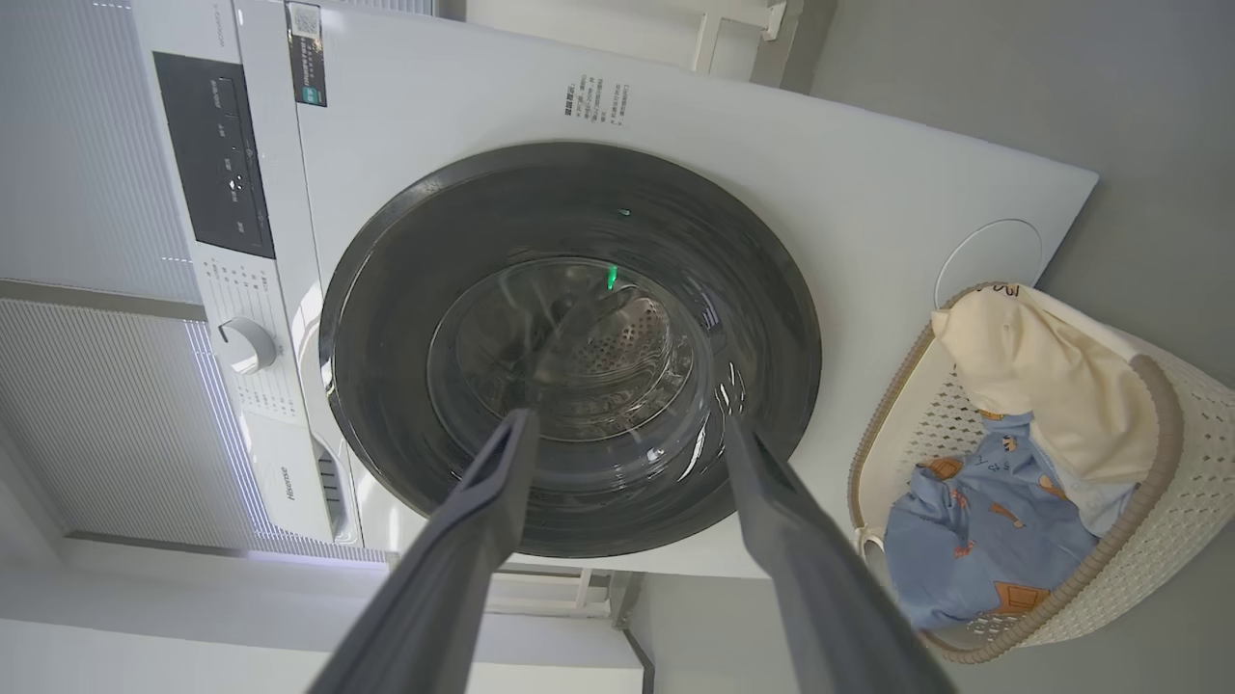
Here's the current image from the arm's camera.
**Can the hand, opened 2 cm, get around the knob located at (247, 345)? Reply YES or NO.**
NO.

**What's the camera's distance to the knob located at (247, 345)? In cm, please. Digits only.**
43.6

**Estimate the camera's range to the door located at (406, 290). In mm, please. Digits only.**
390

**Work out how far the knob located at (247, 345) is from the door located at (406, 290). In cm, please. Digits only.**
18.5

